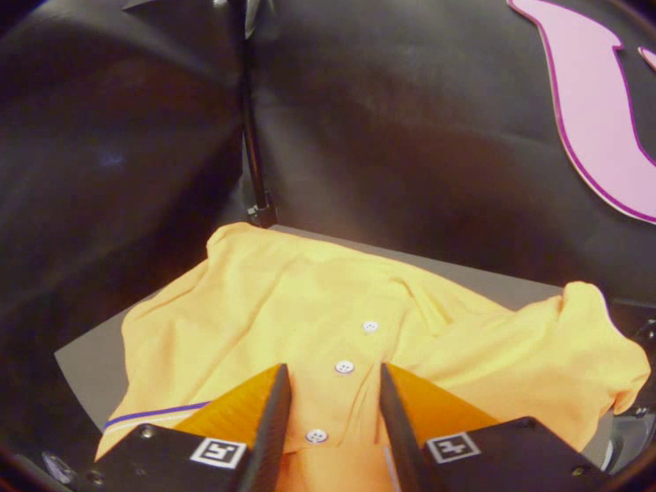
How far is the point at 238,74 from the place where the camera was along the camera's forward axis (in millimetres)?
262

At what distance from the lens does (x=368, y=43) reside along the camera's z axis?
204 mm

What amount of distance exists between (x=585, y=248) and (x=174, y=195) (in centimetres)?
42.3

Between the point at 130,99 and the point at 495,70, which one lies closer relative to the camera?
the point at 495,70

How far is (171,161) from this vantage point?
257 millimetres

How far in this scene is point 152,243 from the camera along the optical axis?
0.881ft

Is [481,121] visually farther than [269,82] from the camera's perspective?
No

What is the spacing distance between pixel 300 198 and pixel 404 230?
123mm

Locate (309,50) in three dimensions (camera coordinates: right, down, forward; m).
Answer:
(-0.021, -0.225, 0.226)

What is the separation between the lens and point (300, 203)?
32.7cm

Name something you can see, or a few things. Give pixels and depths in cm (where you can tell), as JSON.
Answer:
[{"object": "thin dark pole", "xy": [254, 148], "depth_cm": 31.1}, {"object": "yellow polo shirt", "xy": [332, 315]}]

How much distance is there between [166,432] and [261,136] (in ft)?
1.053

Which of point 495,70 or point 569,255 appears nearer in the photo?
point 495,70

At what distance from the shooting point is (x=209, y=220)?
0.314 metres

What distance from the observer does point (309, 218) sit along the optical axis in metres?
0.332

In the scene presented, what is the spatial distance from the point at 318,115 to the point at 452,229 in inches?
7.28

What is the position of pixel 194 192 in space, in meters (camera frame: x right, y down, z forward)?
(-0.147, -0.068, 0.290)

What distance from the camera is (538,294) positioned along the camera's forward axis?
0.668 ft
